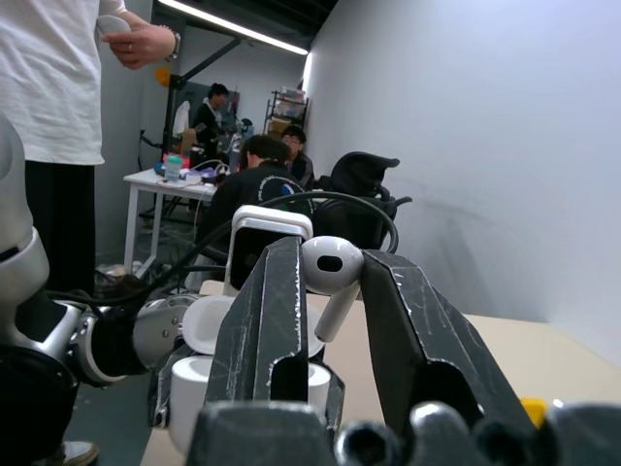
Of the point at (x=309, y=276) and the point at (x=116, y=42), the camera is farther from the point at (x=116, y=42).
Of the point at (x=31, y=300) and the point at (x=20, y=60), nearest the camera position is the point at (x=31, y=300).
The distance from the camera to the point at (x=273, y=276) comes out to 3 inches.
Between the point at (x=227, y=281) and the point at (x=445, y=301), the more distant from the lens is the point at (x=227, y=281).
The distance of the point at (x=227, y=281) from the point at (x=445, y=301) is about 7 inches.
